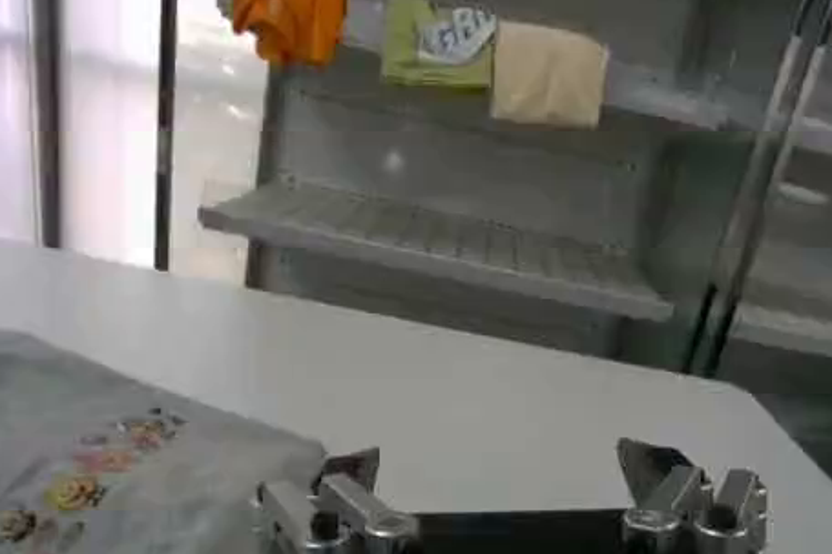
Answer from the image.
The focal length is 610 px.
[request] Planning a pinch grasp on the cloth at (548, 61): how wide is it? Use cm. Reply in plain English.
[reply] Width-wise, the cloth at (548, 61) comes in at 18.7 cm.
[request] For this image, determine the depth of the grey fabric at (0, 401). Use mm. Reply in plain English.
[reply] The grey fabric at (0, 401) has a depth from the camera of 343 mm.
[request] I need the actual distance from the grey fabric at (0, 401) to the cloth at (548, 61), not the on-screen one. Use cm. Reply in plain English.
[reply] The distance of the grey fabric at (0, 401) from the cloth at (548, 61) is about 92.4 cm.
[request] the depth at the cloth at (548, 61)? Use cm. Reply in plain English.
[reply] Seen from the camera, the cloth at (548, 61) lies at a depth of 102.1 cm.
